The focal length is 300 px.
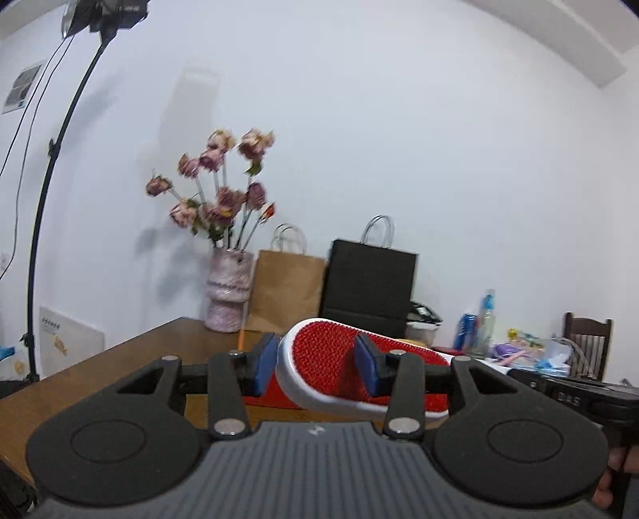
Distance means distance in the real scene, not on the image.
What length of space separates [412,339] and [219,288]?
1.903ft

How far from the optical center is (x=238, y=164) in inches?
36.43

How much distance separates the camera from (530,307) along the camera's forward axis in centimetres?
97.6

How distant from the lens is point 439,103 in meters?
0.964

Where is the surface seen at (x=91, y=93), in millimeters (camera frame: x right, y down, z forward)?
(-1035, -789, 885)

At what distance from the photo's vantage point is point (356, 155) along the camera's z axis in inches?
37.21

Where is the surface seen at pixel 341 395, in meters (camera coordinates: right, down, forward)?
(0.011, 0.059, 0.128)

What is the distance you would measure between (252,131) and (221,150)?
124mm

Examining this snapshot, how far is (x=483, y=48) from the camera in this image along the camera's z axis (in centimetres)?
98.4

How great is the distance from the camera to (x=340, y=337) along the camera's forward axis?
0.150m

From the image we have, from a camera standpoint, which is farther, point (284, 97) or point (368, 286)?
point (284, 97)

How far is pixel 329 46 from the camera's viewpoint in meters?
0.944

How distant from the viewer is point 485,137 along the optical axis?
3.190ft

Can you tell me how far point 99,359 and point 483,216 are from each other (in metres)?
1.192

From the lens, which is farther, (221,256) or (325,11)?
(325,11)

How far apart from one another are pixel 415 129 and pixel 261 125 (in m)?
0.544

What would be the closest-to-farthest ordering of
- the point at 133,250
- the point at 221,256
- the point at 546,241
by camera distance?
1. the point at 221,256
2. the point at 133,250
3. the point at 546,241
